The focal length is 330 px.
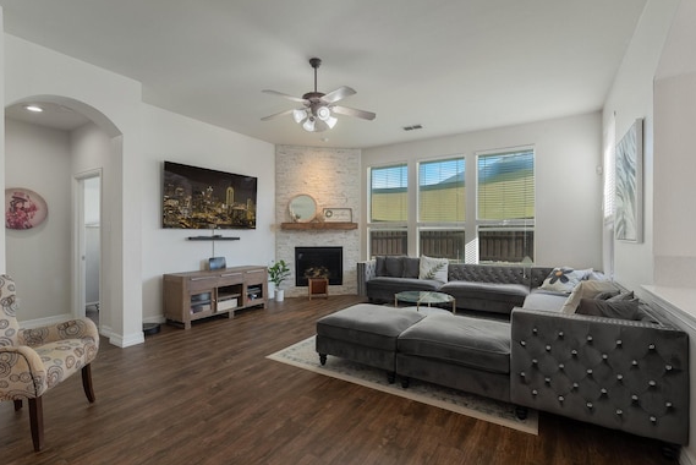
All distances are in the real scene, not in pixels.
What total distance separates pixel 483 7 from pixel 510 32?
471mm

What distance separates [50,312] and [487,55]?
20.7ft

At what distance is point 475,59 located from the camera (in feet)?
10.9

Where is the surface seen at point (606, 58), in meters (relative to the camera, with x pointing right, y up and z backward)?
(2.54, 1.71, -3.28)

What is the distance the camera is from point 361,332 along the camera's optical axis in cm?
284

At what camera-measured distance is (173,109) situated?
4664 millimetres

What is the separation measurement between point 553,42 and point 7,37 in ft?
15.6

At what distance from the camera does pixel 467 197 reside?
5.84 metres

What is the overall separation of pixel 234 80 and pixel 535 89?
3.57 meters

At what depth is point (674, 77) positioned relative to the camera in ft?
7.08

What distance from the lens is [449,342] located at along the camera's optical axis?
96.7 inches

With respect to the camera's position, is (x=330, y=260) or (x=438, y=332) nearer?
(x=438, y=332)

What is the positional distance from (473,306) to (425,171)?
271 centimetres

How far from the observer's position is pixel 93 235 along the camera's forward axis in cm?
543

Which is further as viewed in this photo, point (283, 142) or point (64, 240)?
point (283, 142)

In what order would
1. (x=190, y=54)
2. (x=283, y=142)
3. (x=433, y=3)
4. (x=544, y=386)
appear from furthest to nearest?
(x=283, y=142) → (x=190, y=54) → (x=433, y=3) → (x=544, y=386)

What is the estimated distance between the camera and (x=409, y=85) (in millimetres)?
3877

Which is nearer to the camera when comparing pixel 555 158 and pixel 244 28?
pixel 244 28

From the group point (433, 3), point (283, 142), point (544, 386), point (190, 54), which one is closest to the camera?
point (544, 386)

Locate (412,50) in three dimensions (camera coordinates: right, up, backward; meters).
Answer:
(0.61, 1.71, -3.14)

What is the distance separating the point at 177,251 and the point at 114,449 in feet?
10.7

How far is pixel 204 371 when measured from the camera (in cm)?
298

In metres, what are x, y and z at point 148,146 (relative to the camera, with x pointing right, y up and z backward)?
(-2.72, 1.17, -4.53)
